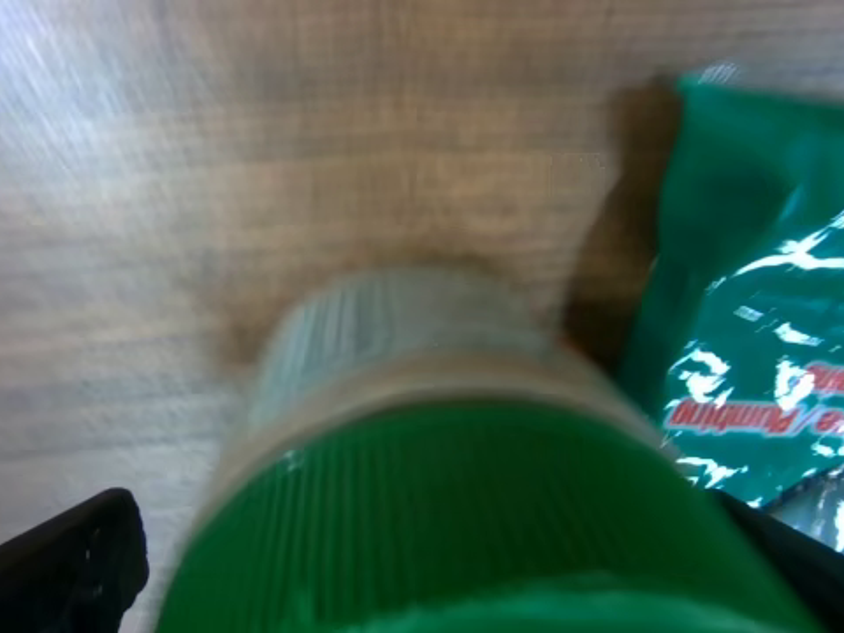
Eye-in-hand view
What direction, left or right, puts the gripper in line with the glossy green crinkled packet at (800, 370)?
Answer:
right
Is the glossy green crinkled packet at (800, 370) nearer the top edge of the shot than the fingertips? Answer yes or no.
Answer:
yes
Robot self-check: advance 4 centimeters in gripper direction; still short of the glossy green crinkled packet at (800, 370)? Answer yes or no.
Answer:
no
